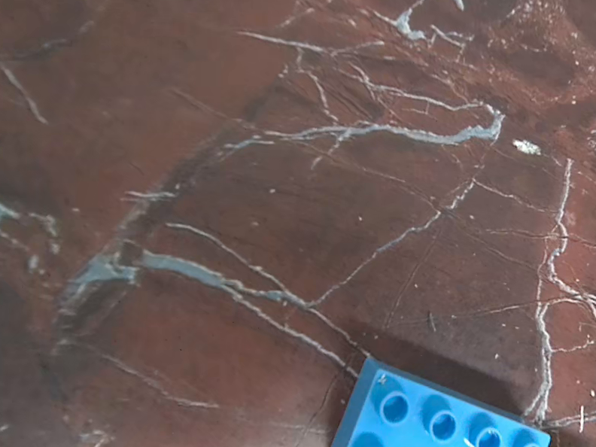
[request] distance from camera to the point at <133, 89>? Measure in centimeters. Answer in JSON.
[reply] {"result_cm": 16.6}
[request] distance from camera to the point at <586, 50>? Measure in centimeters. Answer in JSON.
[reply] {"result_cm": 17.5}
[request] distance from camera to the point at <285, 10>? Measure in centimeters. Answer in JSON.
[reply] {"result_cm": 16.9}
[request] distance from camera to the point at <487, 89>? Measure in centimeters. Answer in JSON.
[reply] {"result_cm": 17.2}
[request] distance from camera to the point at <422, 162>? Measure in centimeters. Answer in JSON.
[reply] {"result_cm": 16.9}
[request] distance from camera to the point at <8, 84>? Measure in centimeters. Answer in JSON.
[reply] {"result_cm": 16.4}
